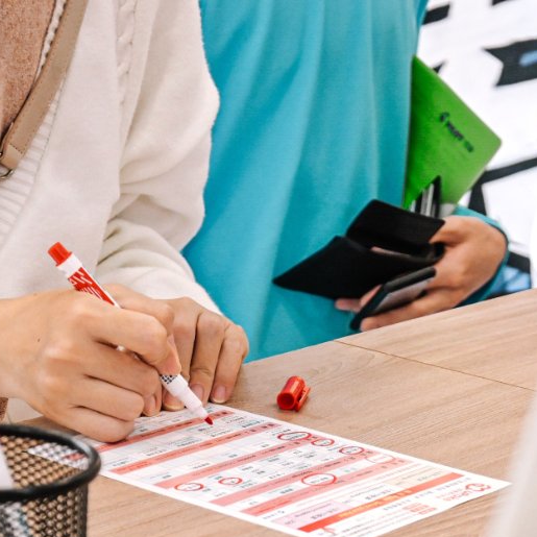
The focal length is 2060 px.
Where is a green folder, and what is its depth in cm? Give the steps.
Location: (443, 139)
Edge pixels: (422, 62), (454, 201)
Span in the image = √((454 − 422)² + (201 − 62)²) = 143 px
Actual span ≈ 9.5 cm
Distance from the camera = focal length × actual span / span in the image = 2060 × 9.5 / 143 = 136.9 cm
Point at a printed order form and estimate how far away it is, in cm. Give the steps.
Location: (286, 473)
Edge pixels: (95, 445), (506, 485)
Span in the image = √((506 − 95)² + (485 − 445)²) = 413 px
Actual span ≈ 17.4 cm
Distance from the camera = focal length × actual span / span in the image = 2060 × 17.4 / 413 = 86.8 cm
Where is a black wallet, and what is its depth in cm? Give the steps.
Location: (367, 253)
Edge pixels: (277, 286), (444, 222)
Span in the image = √((444 − 277)² + (286 − 222)²) = 179 px
Actual span ≈ 10.8 cm
Distance from the camera = focal length × actual span / span in the image = 2060 × 10.8 / 179 = 124.3 cm
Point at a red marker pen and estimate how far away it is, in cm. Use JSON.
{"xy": [8, 512], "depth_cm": 67.7}
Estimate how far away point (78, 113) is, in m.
1.050
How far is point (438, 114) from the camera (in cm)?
136.7
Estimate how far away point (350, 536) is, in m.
0.812
